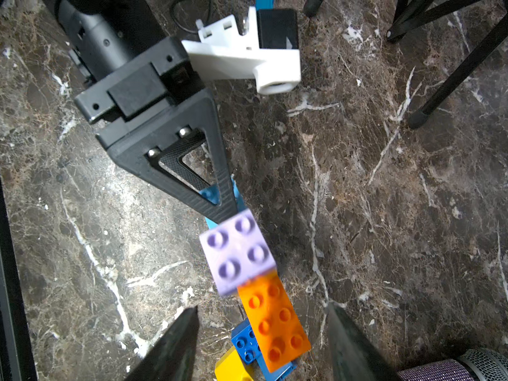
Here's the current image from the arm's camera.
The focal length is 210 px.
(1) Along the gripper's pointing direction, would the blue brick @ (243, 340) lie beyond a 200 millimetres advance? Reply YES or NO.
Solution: NO
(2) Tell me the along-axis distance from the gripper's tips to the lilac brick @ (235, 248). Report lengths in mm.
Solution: 49
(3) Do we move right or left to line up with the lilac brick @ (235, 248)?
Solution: left
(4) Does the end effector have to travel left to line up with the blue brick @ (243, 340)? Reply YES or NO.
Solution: YES
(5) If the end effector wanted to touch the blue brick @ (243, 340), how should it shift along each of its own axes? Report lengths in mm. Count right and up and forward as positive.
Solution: -18, -149, 81
